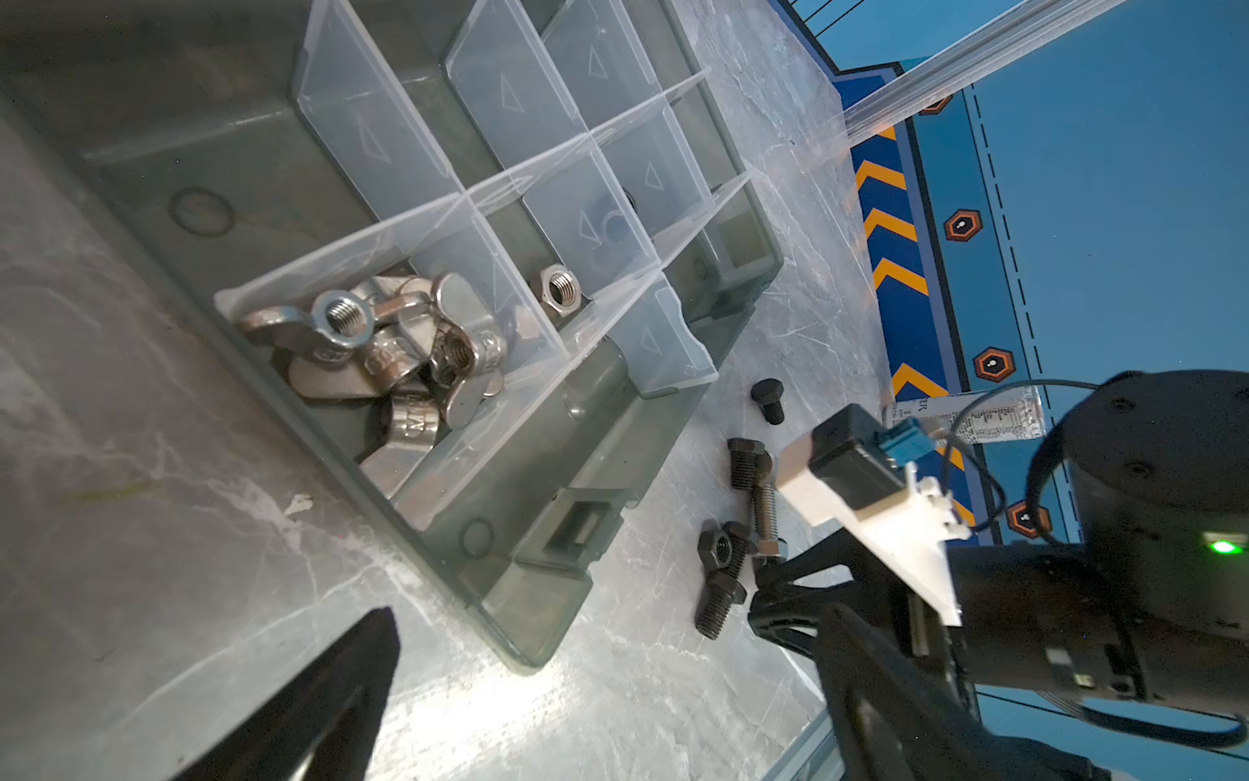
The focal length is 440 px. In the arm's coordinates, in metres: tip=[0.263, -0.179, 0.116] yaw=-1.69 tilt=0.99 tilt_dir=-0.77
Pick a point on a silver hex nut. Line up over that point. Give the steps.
Silver hex nut: pixel (561, 290)
Spot straight below the gripper: (421, 581)
Offset right in the picture ≈ 0.050 m
Offset up in the picture ≈ 0.124 m
Picture right, in the arm's axes = (cos(yaw), sin(yaw)) = (cos(-1.69), sin(-1.69)) = (-0.119, -0.993)
Picture up, in the arm's axes = (-sin(yaw), cos(yaw)) = (0.993, -0.119)
Move = offset right * picture right + offset up * picture up = 0.050 * (-0.119, -0.993) + 0.124 * (0.993, -0.119) = (0.117, -0.064) m
Target = tip + move = (0.263, -0.179) + (0.117, -0.064) = (0.380, -0.243) m
Distance to move = sqrt(0.117^2 + (-0.064)^2) = 0.133 m
Already lined up (within 0.02 m)? 0.133 >= 0.02, so no
